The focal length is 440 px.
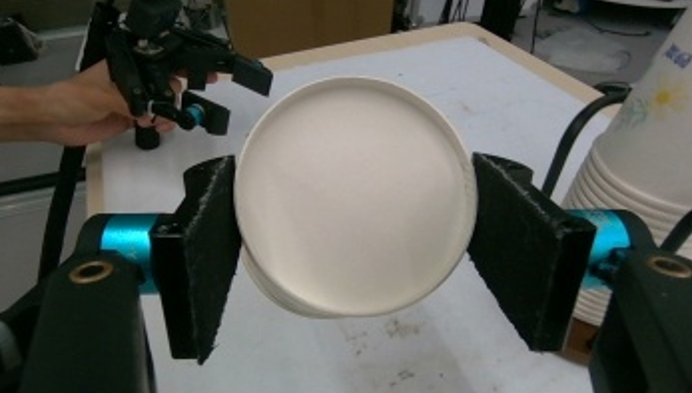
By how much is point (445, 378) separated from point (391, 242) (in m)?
0.188

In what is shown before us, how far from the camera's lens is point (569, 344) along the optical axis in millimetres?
261

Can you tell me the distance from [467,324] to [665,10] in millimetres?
3036

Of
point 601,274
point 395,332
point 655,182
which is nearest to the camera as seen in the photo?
point 601,274

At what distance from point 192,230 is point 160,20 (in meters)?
0.329

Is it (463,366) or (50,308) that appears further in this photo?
(463,366)

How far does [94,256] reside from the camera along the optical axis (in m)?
0.070

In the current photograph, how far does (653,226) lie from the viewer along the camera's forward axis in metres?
0.217

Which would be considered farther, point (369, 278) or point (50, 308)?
point (369, 278)

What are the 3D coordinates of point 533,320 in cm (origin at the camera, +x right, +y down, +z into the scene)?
(3.5, 2.4, 8.4)

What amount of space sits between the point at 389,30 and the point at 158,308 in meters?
1.970

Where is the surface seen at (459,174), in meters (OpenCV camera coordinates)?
(0.026, -0.005, 0.102)

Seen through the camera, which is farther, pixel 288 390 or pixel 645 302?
pixel 288 390

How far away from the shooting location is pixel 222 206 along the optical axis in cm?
9.1

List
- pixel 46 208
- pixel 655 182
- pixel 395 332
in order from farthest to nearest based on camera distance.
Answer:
pixel 46 208 > pixel 395 332 > pixel 655 182

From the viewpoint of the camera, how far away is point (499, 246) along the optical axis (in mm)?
95

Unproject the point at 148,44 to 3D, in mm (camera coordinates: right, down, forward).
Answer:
(-161, -123, 345)

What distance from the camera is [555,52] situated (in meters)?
2.146

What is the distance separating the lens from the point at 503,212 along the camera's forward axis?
0.094m

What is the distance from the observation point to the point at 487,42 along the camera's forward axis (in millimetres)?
657

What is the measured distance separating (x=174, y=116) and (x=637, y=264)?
0.306m

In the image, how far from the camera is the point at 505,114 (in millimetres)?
477

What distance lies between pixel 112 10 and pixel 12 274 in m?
1.039
